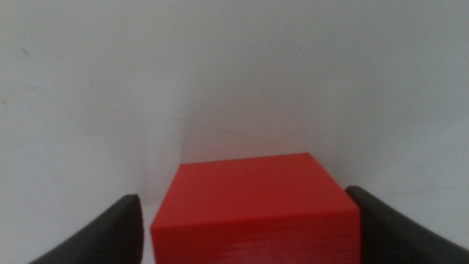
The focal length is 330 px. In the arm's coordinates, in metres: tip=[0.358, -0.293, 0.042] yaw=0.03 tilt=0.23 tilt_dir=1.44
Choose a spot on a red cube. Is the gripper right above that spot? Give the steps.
Red cube: at (252, 209)
Where the gripper would land: (248, 213)
Error right in the image ≈ -0.001 m
Error up in the image ≈ 0.013 m
Image right, in the arm's axes = (cos(yaw), sin(yaw)) = (cos(0.03), sin(0.03)) = (1.000, 0.030)
Image up, in the arm's axes = (-sin(yaw), cos(yaw)) = (-0.030, 1.000)
Move = error right * image right + error up * image up = -0.001 * (1.000, 0.030) + 0.013 * (-0.030, 1.000) = (-0.001, 0.013) m
Goal = tip + move = (0.358, -0.293) + (-0.001, 0.013) = (0.357, -0.280) m
Distance to move = sqrt((-0.001)^2 + 0.013^2) = 0.013 m
Lined up (within 0.02 m)? 0.013 < 0.02, so yes
